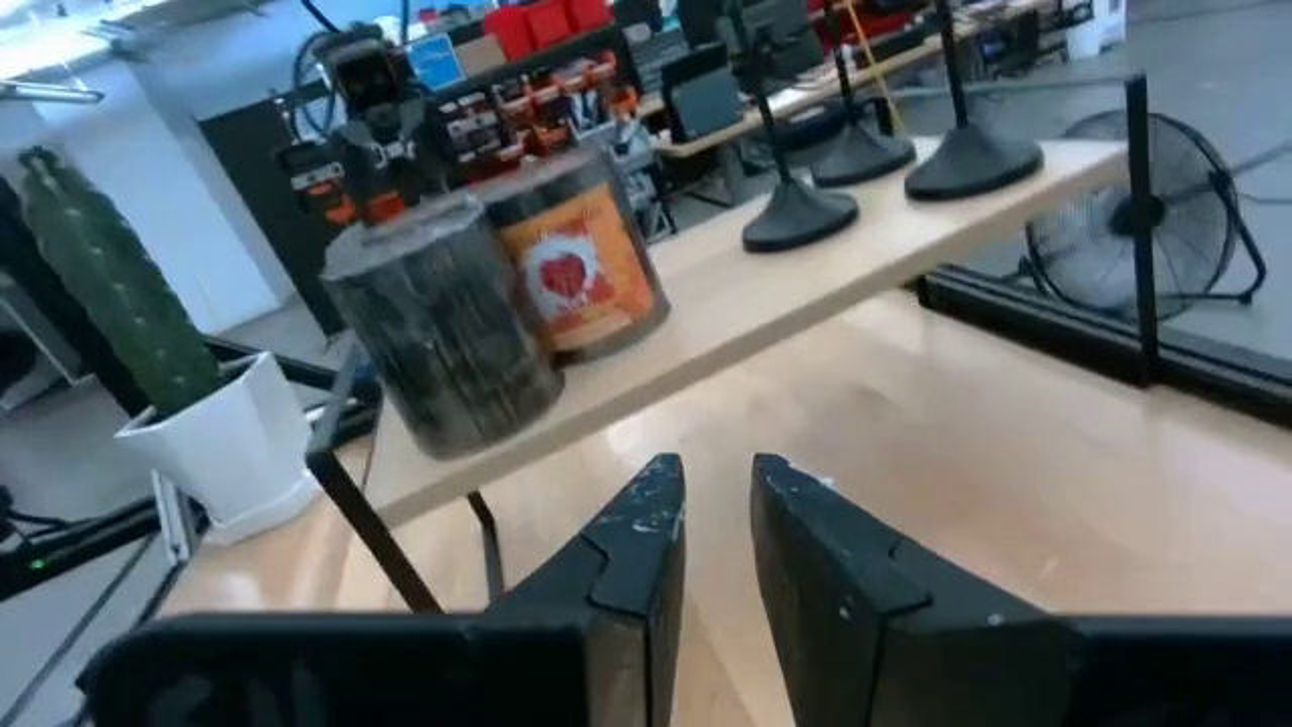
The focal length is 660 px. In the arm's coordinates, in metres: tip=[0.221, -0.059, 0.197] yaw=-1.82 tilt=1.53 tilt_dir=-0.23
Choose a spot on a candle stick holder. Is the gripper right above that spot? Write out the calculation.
Candle stick holder: pixel (980, 162)
Spot straight below the gripper: below the image
Gap right in the image ≈ 0.156 m
Gap up in the image ≈ 0.254 m
Image right, in the arm's axes = (cos(yaw), sin(yaw)) = (cos(-1.82), sin(-1.82)) = (-0.247, -0.969)
Image up, in the arm's axes = (-sin(yaw), cos(yaw)) = (0.969, -0.247)
Move = gap right · image right + gap up · image up = 0.156 · (-0.247, -0.969) + 0.254 · (0.969, -0.247) = (0.208, -0.214) m
New position = tip + move = (0.221, -0.059) + (0.208, -0.214) = (0.429, -0.273) m
Distance to move = √(0.208² + (-0.214)²) = 0.298 m
Lined up (within 0.02 m)? 0.298 ≥ 0.02, so no
